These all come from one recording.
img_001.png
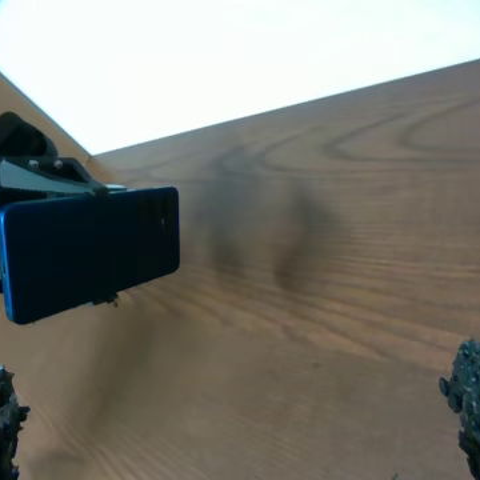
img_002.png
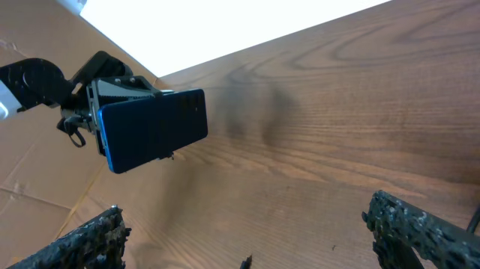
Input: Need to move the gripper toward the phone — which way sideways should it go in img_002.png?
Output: left
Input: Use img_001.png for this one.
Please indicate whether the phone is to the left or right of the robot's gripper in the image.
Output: left
